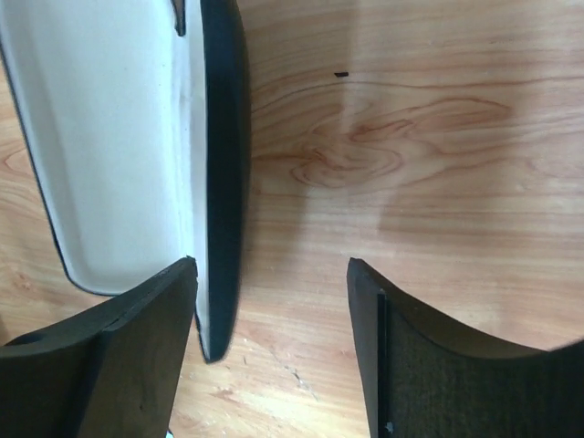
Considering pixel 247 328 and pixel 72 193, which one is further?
pixel 247 328

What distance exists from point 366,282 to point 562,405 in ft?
0.255

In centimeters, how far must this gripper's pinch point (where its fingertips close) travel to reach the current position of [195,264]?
3.0

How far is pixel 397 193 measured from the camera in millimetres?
151

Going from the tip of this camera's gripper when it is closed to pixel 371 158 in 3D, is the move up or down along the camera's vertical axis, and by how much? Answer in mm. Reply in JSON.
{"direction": "up", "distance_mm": 42}

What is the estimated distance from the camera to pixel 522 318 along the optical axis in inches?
6.00

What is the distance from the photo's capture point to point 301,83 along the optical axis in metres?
0.148

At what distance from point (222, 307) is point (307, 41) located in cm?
11.2

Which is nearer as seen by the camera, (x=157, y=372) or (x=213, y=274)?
(x=157, y=372)

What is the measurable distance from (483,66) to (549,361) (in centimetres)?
10.7

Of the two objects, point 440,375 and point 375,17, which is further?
point 375,17

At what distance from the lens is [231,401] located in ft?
0.871

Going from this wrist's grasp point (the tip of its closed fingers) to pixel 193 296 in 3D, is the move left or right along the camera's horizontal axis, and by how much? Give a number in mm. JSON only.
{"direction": "left", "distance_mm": 28}

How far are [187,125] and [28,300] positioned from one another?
0.289 metres

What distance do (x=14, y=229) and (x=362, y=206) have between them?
0.269 meters

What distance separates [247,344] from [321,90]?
152 mm

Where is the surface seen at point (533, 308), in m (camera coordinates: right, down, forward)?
(0.091, 0.034, 0.149)

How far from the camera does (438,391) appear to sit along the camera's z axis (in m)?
0.062

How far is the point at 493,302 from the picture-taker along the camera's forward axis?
0.155 meters

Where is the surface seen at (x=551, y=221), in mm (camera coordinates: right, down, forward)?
(88, 1, 133)

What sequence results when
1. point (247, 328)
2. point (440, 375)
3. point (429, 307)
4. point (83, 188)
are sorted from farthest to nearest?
point (247, 328), point (83, 188), point (429, 307), point (440, 375)

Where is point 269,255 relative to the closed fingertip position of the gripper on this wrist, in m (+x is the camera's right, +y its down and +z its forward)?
(-0.003, -0.001, 0.043)

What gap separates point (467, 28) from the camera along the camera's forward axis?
0.119 metres

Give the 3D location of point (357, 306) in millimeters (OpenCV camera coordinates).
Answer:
(22, 29, 130)

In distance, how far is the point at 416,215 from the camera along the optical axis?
0.152 metres

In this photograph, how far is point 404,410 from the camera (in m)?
0.080

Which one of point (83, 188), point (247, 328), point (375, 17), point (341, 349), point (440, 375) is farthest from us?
point (247, 328)
